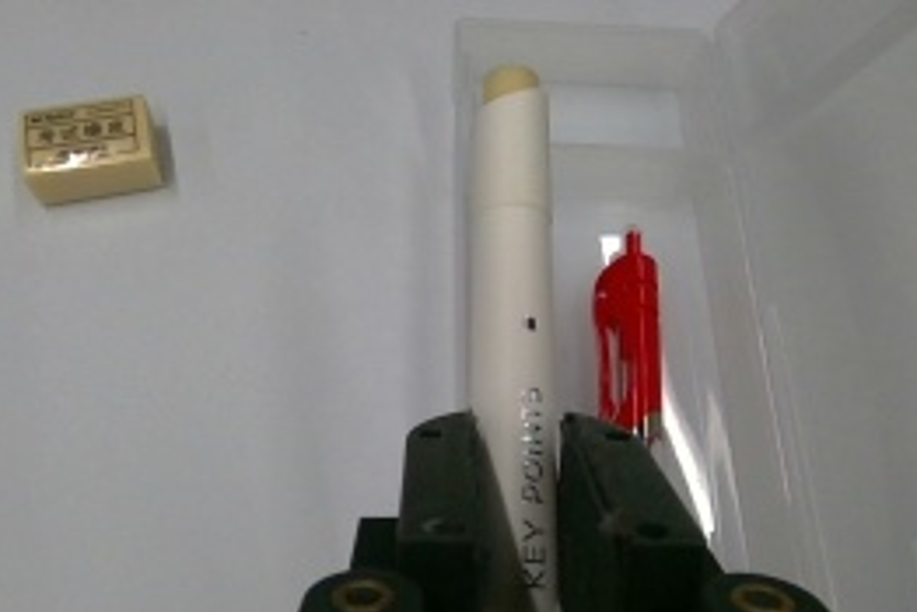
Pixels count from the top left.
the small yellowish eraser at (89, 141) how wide 1.3 inches
